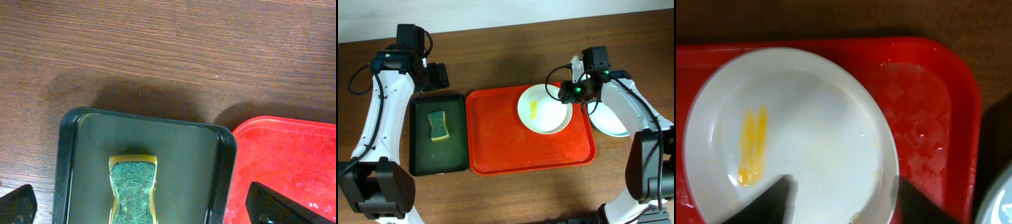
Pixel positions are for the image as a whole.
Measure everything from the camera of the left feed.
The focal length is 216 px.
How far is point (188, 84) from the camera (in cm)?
26.2
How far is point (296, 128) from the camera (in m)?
0.26
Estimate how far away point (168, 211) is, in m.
0.27
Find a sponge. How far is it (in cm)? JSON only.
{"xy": [133, 192], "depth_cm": 24.1}
